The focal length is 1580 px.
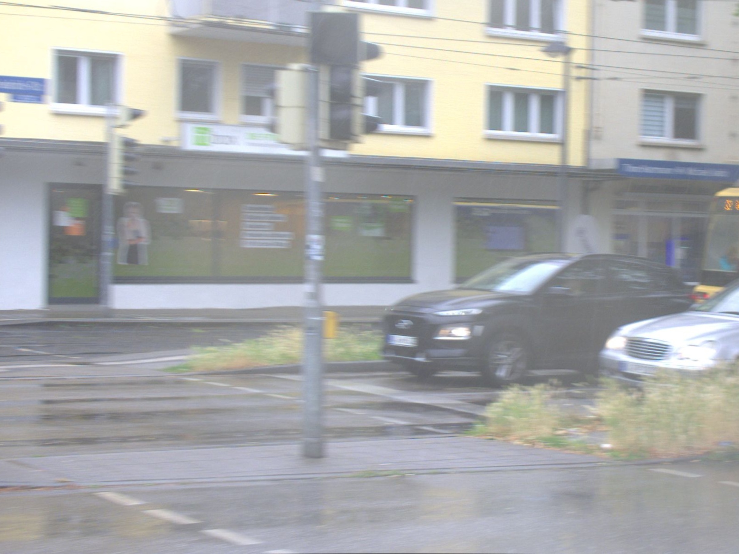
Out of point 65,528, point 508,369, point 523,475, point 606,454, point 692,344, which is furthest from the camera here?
point 508,369

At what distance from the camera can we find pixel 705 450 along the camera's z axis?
12.1m

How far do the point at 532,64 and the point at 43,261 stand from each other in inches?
528

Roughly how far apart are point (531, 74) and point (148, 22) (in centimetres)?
1018

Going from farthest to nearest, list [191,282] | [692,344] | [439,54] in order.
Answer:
[439,54] > [191,282] > [692,344]

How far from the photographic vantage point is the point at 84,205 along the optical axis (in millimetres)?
33006

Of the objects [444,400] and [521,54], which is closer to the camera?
[444,400]

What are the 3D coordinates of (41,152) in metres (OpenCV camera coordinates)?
(-6.41, -2.43, 31.06)

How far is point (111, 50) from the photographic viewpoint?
33090mm

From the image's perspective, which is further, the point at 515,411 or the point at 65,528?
the point at 515,411

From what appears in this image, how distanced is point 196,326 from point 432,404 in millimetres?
13854

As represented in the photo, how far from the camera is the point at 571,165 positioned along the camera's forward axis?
39463 millimetres

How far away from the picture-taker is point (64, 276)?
3267cm

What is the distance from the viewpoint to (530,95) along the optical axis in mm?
39172

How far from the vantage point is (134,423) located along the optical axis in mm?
13643

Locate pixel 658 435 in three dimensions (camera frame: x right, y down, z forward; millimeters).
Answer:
(2237, 1217, 12228)

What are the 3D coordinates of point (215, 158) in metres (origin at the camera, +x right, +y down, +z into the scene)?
(-3.22, -2.45, 33.02)

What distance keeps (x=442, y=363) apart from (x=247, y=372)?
2494 millimetres

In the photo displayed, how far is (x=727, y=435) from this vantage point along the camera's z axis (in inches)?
485

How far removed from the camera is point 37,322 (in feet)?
92.3

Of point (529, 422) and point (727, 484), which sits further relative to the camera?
point (529, 422)

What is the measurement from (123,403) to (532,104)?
25.9m

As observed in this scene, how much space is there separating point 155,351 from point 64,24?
12349mm
